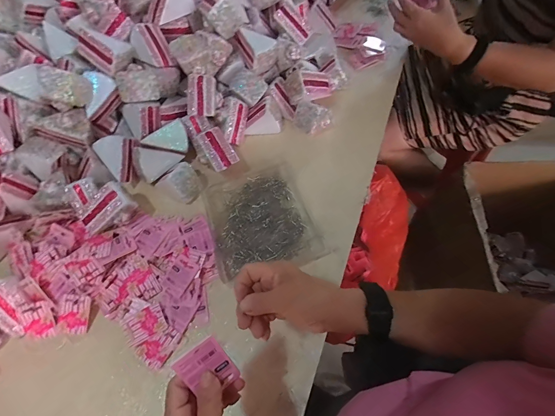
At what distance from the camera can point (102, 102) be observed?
590 mm

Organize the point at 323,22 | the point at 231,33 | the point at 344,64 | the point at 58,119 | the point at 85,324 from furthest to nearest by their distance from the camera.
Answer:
the point at 323,22, the point at 344,64, the point at 231,33, the point at 58,119, the point at 85,324

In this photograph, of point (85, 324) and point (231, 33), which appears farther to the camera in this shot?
point (231, 33)

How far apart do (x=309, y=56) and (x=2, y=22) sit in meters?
0.719

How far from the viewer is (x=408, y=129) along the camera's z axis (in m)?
1.060

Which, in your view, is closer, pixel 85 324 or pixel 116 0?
pixel 85 324

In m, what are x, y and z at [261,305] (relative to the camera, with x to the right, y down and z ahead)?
(-0.017, 0.107, 0.330)

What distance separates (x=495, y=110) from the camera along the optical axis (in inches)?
44.09

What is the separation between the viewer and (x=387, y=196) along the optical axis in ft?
2.293

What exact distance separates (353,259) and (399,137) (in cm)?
58.7

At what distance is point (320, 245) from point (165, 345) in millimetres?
296

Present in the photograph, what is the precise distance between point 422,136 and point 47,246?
1.105m

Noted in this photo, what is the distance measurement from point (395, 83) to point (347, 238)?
19.17 inches

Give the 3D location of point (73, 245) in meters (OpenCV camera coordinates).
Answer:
(-0.356, 0.065, 0.528)

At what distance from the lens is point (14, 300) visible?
47.3cm

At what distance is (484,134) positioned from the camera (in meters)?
1.158

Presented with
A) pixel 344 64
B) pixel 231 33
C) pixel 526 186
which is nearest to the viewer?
pixel 231 33

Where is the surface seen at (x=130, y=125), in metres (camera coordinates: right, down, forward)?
(-0.307, -0.171, 0.629)

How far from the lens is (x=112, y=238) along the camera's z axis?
535 mm

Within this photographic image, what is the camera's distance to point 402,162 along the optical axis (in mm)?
1204

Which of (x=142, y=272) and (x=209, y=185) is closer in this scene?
(x=142, y=272)

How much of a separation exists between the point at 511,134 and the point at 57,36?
1.532 meters

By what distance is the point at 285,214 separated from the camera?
57.0 cm
